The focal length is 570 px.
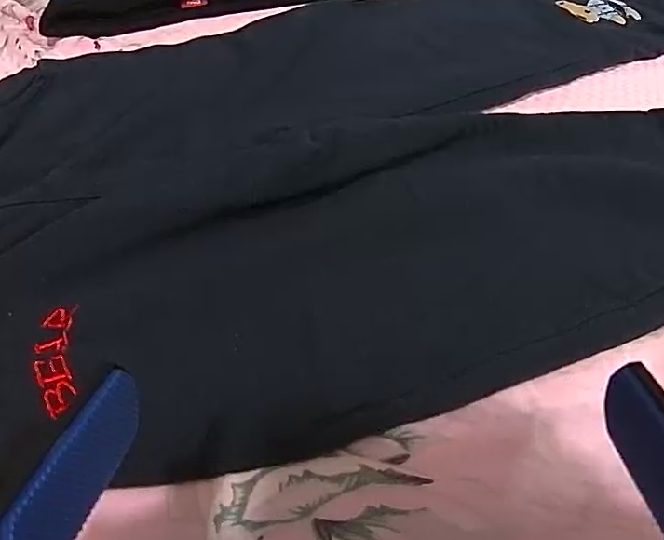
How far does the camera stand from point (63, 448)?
8.5cm

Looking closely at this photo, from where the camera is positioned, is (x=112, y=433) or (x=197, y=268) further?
(x=197, y=268)

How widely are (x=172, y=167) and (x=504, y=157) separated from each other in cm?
16.6

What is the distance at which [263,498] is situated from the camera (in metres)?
0.171

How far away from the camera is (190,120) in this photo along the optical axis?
0.995 ft

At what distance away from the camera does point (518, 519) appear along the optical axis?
0.161 metres

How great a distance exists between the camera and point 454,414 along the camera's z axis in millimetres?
192

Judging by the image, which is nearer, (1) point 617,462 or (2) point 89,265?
(1) point 617,462

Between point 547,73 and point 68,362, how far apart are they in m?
0.335

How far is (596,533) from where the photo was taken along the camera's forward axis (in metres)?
0.154

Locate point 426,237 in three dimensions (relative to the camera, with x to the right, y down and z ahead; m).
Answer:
(0.040, -0.013, 0.241)

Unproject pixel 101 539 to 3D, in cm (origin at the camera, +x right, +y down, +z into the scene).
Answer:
(-7.4, 8.7, 15.9)

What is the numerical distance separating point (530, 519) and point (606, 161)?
0.633 ft

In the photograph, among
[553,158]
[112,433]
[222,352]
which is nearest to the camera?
[112,433]

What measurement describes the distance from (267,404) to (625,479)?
0.123 metres

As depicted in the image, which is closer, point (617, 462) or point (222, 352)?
point (617, 462)

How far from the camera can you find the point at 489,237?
241mm

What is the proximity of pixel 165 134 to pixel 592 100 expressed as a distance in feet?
0.897

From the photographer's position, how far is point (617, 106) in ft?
1.119

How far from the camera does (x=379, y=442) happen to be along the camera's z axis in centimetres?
18.5

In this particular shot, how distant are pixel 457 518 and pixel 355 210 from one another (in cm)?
13.9

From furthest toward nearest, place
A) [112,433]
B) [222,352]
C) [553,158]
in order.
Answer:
1. [553,158]
2. [222,352]
3. [112,433]

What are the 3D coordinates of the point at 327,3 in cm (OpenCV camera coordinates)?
(-0.5, -19.9, 39.8)
